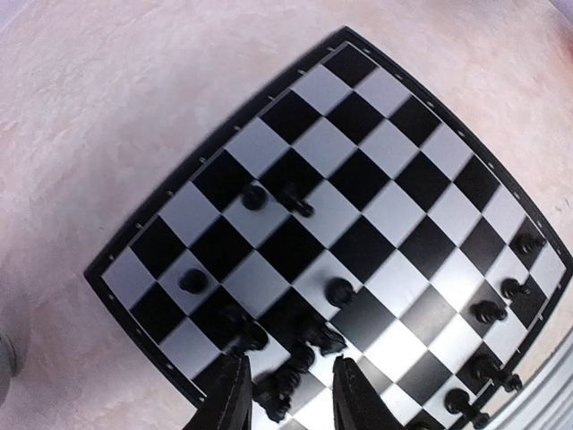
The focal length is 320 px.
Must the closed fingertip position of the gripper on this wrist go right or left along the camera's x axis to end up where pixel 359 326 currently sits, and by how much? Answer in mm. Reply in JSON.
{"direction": "right", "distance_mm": 44}

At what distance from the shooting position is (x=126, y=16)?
0.25 meters

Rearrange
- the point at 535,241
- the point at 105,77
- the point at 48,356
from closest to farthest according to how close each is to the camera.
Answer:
1. the point at 535,241
2. the point at 48,356
3. the point at 105,77

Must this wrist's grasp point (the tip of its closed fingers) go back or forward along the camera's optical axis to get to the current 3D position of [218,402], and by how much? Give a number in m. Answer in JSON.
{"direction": "back", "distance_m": 0.027}

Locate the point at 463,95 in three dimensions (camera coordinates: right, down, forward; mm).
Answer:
(149, -102, 227)

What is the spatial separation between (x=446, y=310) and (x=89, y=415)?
0.30 metres

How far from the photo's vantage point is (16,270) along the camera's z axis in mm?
217

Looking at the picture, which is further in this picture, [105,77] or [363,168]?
[105,77]

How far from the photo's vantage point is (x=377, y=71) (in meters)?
0.21

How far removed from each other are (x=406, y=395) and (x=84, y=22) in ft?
1.51

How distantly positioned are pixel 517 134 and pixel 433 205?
0.12m

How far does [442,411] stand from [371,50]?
273 millimetres

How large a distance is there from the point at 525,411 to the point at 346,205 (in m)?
0.25

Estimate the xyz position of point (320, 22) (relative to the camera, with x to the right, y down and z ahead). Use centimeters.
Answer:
(2.9, -16.8, 24.1)

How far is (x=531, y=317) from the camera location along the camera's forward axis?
0.18 meters

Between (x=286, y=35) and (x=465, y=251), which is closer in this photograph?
(x=465, y=251)

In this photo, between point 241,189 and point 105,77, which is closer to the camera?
point 241,189

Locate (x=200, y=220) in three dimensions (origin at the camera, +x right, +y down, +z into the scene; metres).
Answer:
(-0.057, 0.003, 0.201)

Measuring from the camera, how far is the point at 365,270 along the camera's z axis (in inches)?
7.57

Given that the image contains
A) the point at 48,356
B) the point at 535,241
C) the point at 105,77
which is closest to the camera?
the point at 535,241

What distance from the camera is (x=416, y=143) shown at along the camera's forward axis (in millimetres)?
204

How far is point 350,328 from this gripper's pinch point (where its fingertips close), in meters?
0.10

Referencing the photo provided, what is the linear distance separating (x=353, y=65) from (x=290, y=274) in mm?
156

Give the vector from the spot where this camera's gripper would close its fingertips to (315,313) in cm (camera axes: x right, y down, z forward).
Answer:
(1.6, 1.0, 9.5)

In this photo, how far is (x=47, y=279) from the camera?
215 mm

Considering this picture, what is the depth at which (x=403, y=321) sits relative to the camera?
0.612ft

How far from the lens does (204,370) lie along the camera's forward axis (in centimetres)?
18.6
